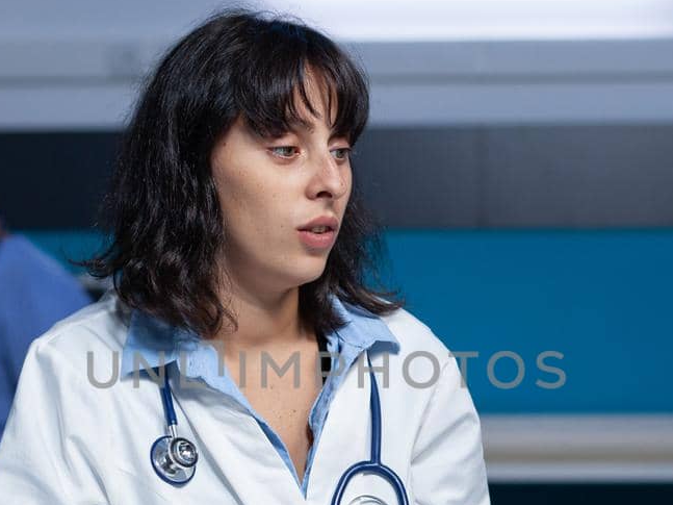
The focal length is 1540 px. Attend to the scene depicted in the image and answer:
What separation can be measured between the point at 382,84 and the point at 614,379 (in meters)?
0.88

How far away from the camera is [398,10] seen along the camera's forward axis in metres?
3.72

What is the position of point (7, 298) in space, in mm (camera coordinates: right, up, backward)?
(-620, -87, -2910)

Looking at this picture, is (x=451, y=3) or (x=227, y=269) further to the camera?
(x=451, y=3)

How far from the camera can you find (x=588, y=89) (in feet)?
12.0

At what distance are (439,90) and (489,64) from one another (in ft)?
0.43

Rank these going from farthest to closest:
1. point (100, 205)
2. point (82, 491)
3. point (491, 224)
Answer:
point (491, 224) > point (100, 205) > point (82, 491)

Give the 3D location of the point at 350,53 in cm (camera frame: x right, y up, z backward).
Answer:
(1, 20, -155)

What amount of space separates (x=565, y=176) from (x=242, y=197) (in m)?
2.26

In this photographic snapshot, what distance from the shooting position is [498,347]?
3.61 metres

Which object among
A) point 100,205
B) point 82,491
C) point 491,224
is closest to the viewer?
point 82,491

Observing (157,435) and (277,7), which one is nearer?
(157,435)

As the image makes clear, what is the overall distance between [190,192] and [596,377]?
2270 millimetres

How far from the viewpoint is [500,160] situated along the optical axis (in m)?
3.64

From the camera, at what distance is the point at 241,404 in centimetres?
137

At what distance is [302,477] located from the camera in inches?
55.3

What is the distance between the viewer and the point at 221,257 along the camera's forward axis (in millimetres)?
1507

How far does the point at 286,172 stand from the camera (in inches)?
57.3

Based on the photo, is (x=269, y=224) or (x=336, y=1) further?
(x=336, y=1)

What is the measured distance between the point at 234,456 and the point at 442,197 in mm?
2338

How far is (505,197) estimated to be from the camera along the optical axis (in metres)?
3.64

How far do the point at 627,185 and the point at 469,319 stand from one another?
479mm

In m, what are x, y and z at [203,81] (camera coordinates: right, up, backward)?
(-0.13, 0.16, -1.47)
